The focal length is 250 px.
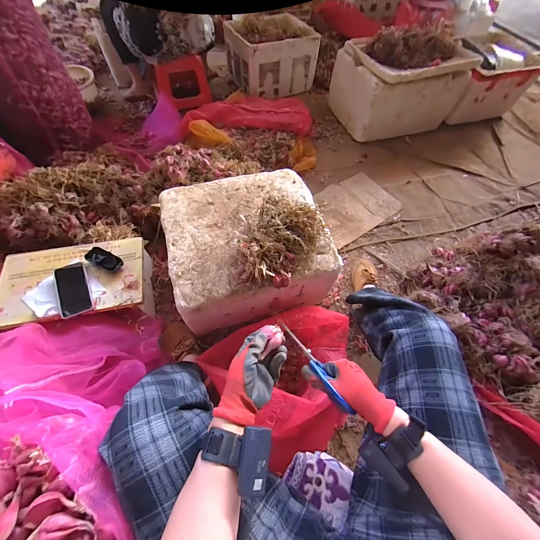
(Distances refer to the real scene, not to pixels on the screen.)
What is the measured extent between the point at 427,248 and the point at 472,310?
0.300 meters

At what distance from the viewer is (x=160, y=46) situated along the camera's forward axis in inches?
46.55

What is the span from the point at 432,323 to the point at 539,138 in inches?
77.11

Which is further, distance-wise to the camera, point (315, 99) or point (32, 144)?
point (315, 99)

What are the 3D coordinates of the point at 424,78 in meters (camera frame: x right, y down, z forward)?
(0.746, -0.922, 1.212)

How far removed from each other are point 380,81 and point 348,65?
25.5 centimetres

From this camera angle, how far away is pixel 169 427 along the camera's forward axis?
343 millimetres

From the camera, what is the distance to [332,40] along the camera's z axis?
180.0 centimetres

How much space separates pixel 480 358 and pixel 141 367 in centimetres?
102.6

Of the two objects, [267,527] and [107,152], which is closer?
[267,527]

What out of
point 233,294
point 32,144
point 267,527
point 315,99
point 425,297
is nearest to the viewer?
point 267,527

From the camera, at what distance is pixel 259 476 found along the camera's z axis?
0.298m

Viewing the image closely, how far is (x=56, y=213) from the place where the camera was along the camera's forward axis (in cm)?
83.2

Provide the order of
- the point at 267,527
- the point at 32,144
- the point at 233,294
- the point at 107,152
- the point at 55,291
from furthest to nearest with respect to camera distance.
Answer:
the point at 32,144, the point at 107,152, the point at 55,291, the point at 233,294, the point at 267,527

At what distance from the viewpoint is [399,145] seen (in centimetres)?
150.0

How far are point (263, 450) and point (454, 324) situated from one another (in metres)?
0.738

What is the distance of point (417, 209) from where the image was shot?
1250 millimetres

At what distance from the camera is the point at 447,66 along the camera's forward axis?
120.1 centimetres

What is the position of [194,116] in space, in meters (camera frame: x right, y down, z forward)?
(-0.372, -0.751, 1.231)

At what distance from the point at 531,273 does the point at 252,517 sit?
104.4 cm

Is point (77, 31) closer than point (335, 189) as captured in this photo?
No

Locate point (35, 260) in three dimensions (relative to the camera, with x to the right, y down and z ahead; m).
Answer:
(-0.700, -0.028, 0.751)

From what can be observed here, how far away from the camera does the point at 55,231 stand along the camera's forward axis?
0.836m
